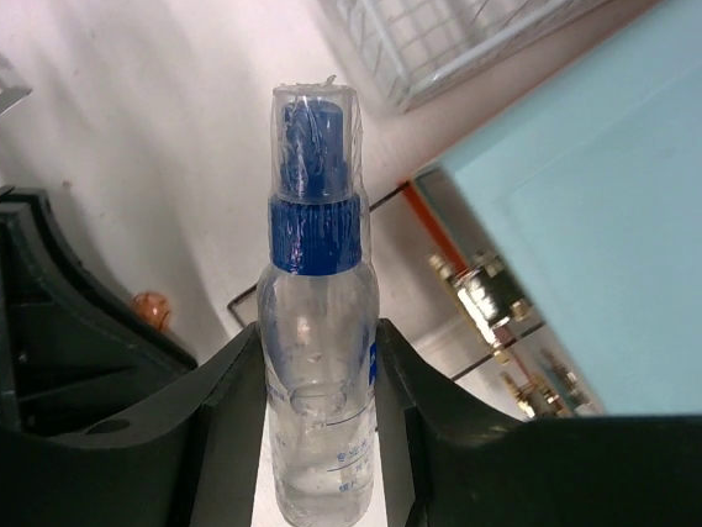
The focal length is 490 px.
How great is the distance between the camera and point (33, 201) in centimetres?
20.9

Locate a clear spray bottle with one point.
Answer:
[318, 377]

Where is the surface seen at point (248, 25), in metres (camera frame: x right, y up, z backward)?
(-0.052, 0.121, -0.246)

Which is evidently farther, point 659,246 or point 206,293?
point 206,293

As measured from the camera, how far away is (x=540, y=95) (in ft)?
0.356

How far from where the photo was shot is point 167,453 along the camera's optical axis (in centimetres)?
6.1

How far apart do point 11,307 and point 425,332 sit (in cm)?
19.1

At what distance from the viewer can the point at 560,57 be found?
9.70 inches

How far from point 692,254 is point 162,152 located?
235mm

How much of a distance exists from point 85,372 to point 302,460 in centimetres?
12.3

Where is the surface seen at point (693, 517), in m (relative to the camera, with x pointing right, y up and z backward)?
(0.021, -0.016, -0.030)

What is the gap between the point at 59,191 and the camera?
25.8cm

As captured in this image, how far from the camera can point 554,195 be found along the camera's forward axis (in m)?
0.111

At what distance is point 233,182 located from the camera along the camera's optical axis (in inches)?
10.08

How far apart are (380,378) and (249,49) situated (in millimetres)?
195

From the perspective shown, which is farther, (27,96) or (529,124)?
(27,96)

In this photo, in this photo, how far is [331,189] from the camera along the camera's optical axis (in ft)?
0.358

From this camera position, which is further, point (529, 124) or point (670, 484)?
point (529, 124)
